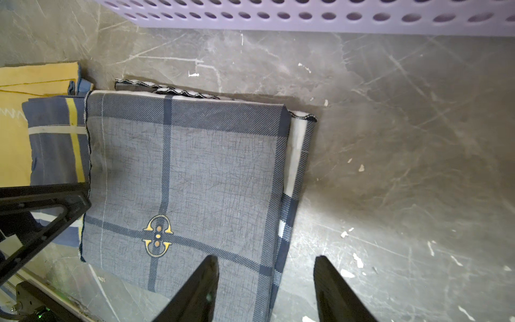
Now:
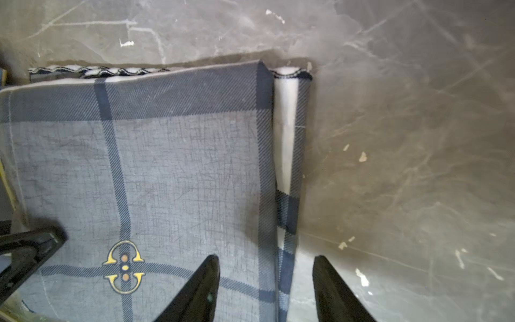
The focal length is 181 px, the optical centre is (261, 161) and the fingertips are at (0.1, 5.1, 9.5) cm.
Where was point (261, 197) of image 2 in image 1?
[271, 196]
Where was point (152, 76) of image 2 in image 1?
[208, 101]
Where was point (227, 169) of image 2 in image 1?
[249, 173]
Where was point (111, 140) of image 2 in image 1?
[167, 139]
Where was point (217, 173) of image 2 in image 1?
[242, 174]
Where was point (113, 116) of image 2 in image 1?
[172, 122]
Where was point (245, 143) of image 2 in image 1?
[266, 157]
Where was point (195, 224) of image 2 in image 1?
[218, 209]
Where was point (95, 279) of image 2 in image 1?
[136, 240]
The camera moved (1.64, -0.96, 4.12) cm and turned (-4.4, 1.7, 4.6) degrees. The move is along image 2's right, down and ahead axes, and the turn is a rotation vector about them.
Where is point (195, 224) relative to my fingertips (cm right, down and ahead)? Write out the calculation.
Same point in image 1: (218, 209)
Lens distortion: small
Without the rotation = (218, 209) rotated by (4.4, -1.7, -4.6) degrees = (217, 198)
Parallax in y = 198 - 224 = -26 px
Pixels from centre = 198 - 161 = 37 px
Depth = (focal length * move down - pixels from centre * move ahead) / parallax = (181 * (-0.96) - 37 * 4.12) / (-26) = (-173.76 - 152.44) / (-26) = -326.2 / (-26) = 12.5 cm
Right of the camera ~ -4.6 cm
Down from the camera ~ 4.0 cm
From the fingertips = (right, down, depth) - fingertips = (-4.6, 4.0, 12.5) - (0.1, 5.1, 9.5) = (-4.7, -1.1, 3.0) cm
Between the fingers? no
